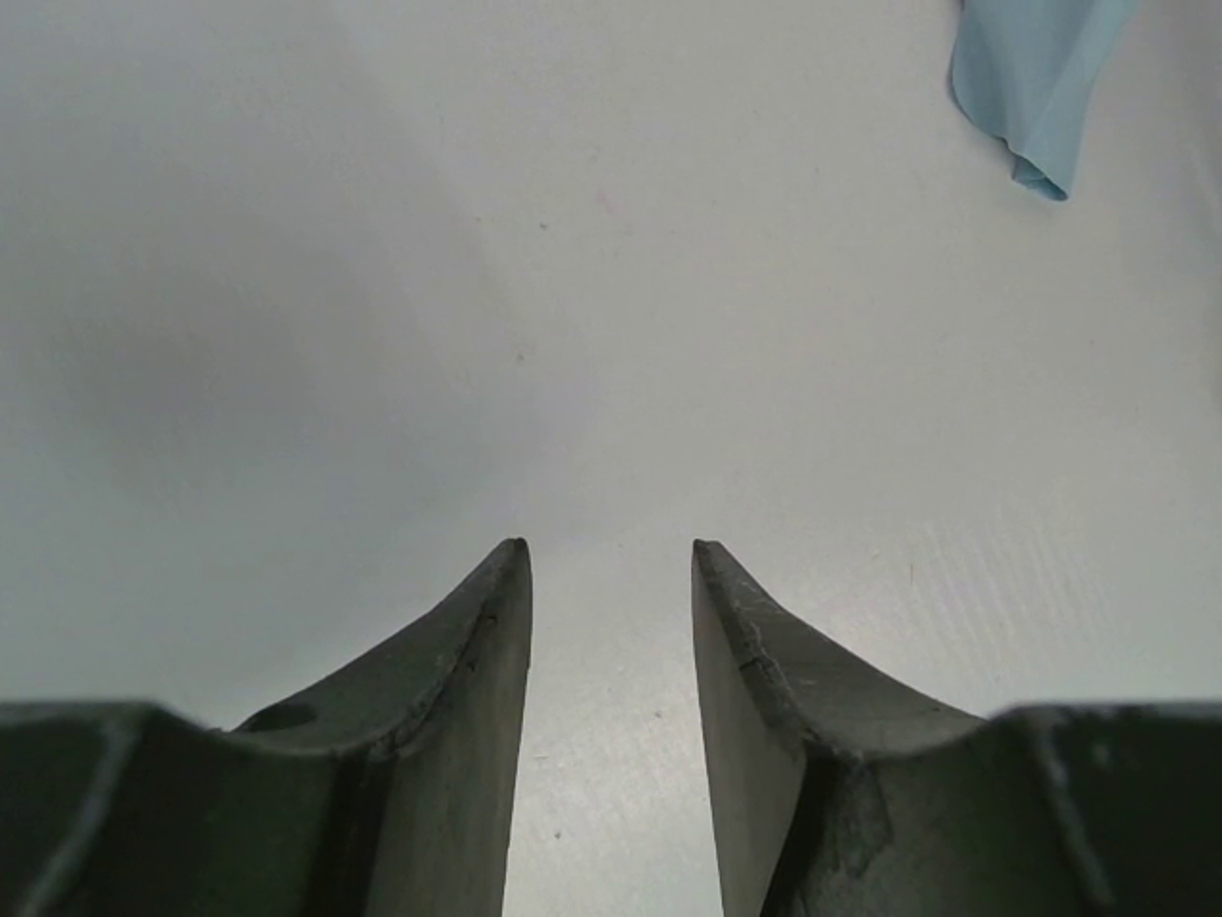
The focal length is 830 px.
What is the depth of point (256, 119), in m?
0.180
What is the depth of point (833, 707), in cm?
7.5
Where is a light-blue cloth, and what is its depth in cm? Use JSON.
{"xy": [1033, 42], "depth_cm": 22.9}
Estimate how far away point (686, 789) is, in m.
0.210
